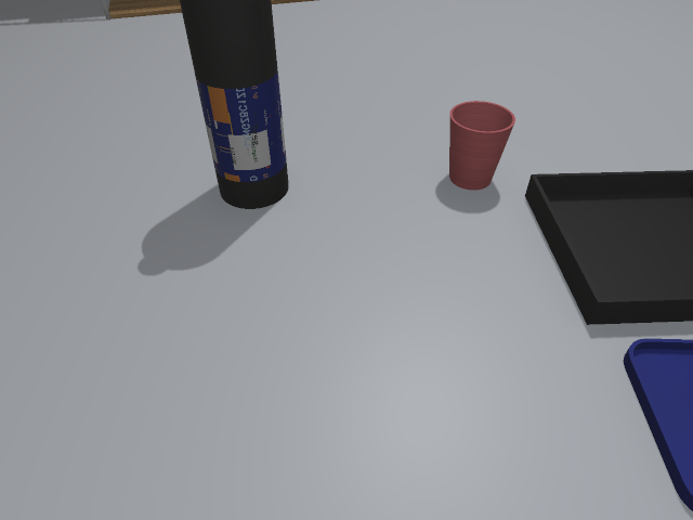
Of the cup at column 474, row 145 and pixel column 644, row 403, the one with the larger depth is the cup at column 474, row 145.
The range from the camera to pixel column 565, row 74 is 0.908 m.
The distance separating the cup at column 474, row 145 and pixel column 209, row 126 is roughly 0.305 m.
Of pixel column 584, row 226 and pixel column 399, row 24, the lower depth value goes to pixel column 584, row 226.
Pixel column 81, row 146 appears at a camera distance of 0.738 m.
